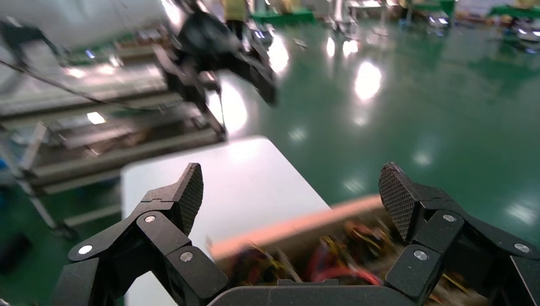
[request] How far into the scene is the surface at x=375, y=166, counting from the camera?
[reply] Roughly 207 cm
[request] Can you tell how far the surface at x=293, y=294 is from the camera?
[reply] Roughly 6 cm
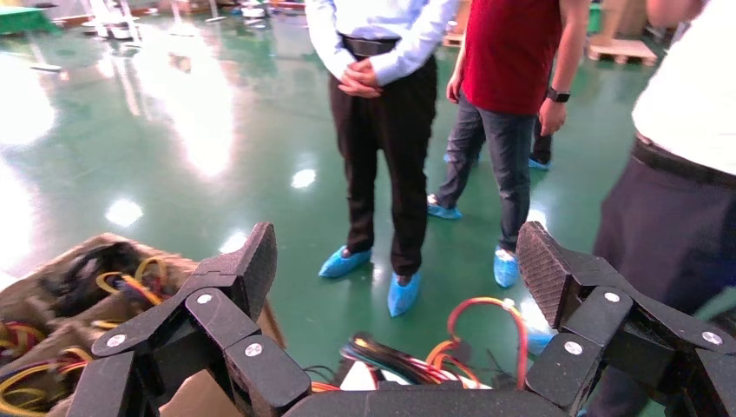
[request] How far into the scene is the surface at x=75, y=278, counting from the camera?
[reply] Roughly 43 cm
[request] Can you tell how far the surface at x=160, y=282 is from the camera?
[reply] Roughly 43 cm
